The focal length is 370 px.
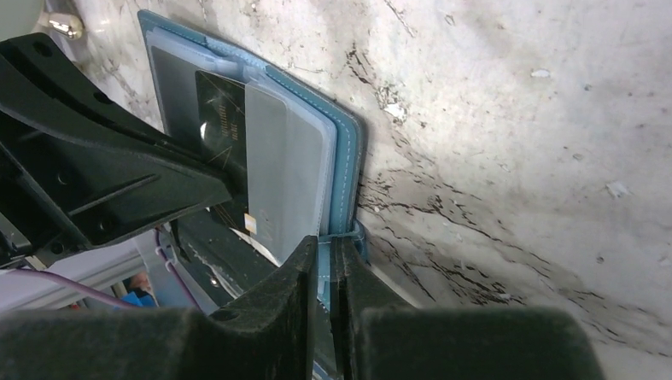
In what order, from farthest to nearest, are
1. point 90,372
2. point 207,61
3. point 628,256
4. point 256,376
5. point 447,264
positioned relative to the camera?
point 207,61
point 447,264
point 628,256
point 256,376
point 90,372

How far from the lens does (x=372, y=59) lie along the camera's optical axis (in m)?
0.111

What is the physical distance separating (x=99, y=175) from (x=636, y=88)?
0.208 metres

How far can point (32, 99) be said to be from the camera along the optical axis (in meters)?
0.164

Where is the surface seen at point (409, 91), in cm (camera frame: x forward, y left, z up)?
(10.5, -2.1, 2.8)

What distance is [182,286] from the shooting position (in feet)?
1.553

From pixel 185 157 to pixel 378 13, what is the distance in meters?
0.122

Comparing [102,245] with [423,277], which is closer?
[423,277]

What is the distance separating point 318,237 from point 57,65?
0.157m

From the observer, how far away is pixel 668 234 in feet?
0.228

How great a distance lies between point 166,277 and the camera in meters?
0.589

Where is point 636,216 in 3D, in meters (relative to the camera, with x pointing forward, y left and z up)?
(0.072, -0.061, -0.005)

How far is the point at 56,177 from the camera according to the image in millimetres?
178

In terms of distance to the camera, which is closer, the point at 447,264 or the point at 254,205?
the point at 447,264

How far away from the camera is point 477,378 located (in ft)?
0.096

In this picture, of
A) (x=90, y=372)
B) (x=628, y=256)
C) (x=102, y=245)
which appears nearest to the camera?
(x=90, y=372)

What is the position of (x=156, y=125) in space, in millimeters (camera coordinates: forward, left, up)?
(318, 153, 55)

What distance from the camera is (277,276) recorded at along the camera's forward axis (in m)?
0.099

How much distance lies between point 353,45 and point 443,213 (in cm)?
5.8

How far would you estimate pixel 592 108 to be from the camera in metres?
0.072

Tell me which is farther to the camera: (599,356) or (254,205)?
(254,205)

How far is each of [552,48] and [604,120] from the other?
1.8 centimetres

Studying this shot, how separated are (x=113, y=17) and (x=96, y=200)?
0.640ft
